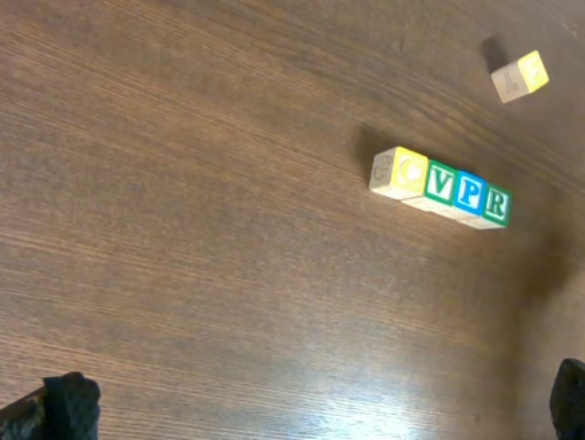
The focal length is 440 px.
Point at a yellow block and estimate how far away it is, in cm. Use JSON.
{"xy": [532, 68], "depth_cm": 38.5}
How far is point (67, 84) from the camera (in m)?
0.253
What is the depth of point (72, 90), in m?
0.255
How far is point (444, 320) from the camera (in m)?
0.363
